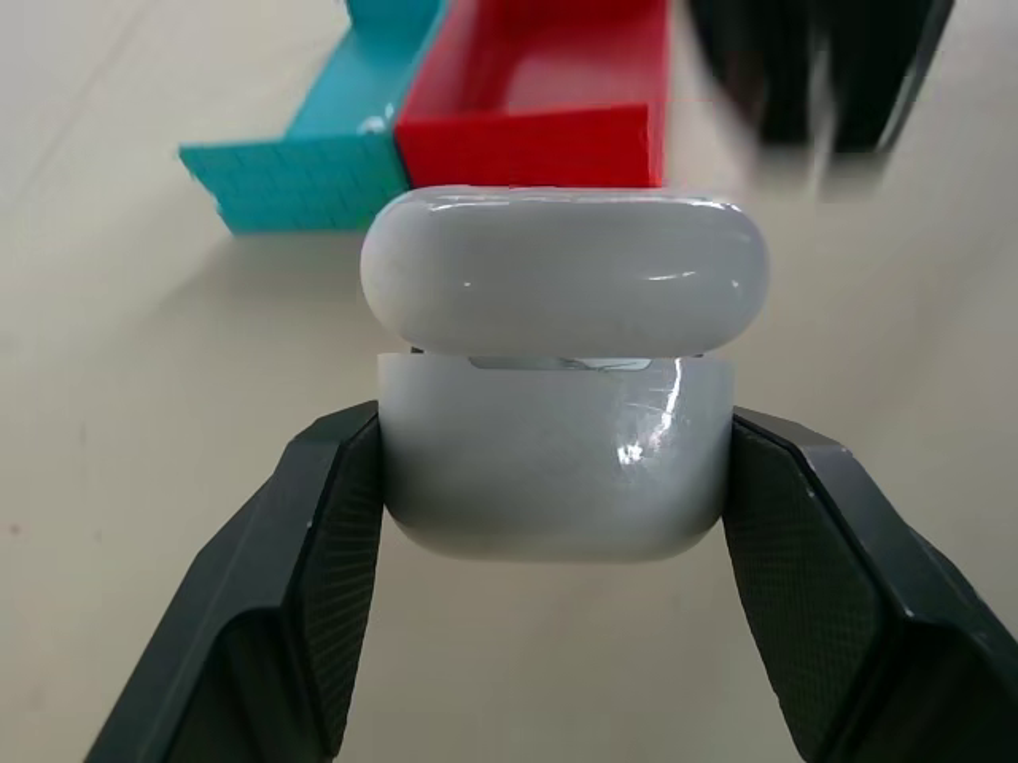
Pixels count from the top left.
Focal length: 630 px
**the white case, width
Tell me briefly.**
roughly 5.0cm

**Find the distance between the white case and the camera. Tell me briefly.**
Looks like 8.3cm.

